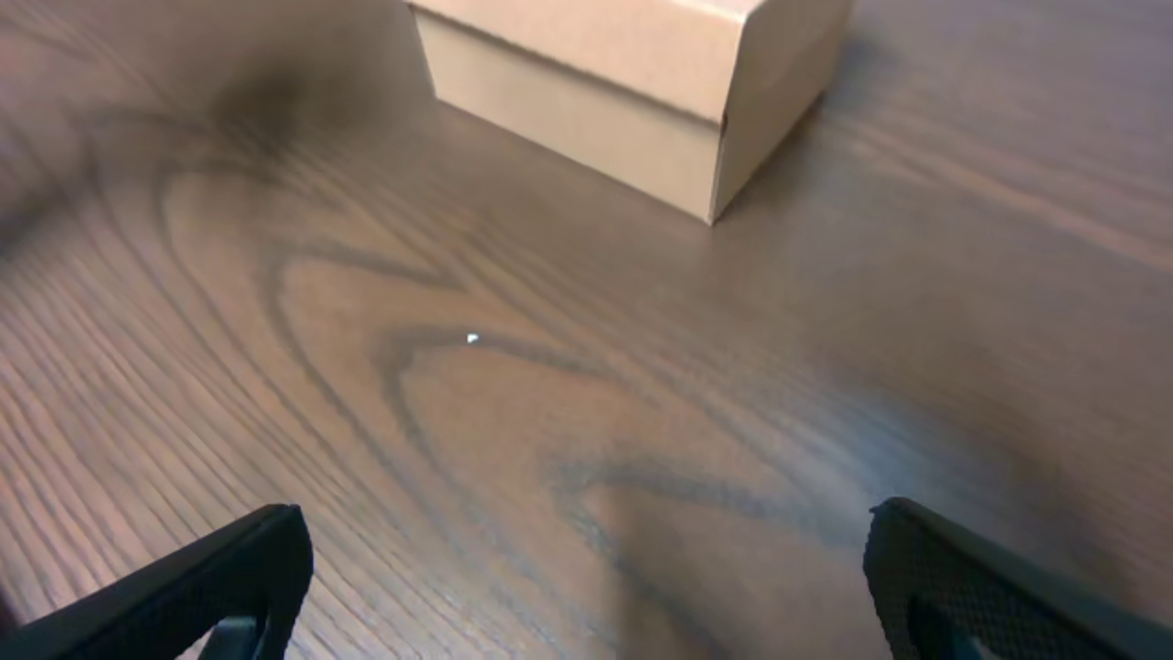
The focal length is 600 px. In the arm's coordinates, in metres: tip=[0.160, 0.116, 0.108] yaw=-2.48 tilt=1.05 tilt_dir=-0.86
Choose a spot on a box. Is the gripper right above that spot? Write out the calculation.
Box: at (662, 88)
Going straight down, the gripper lands at: (611, 648)
Gap right in the image ≈ 0.028 m
Gap up in the image ≈ 0.197 m
Image right, in the arm's axes = (cos(yaw), sin(yaw)) = (cos(-2.48), sin(-2.48)) = (-0.789, -0.614)
Image up, in the arm's axes = (-sin(yaw), cos(yaw)) = (0.614, -0.789)
Move = gap right * image right + gap up * image up = 0.028 * (-0.789, -0.614) + 0.197 * (0.614, -0.789) = (0.099, -0.173) m
New position = tip + move = (0.160, 0.116) + (0.099, -0.173) = (0.259, -0.057) m
Length of the move = sqrt(0.099^2 + (-0.173)^2) = 0.199 m
Lined up (within 0.02 m)? 0.199 >= 0.02, so no
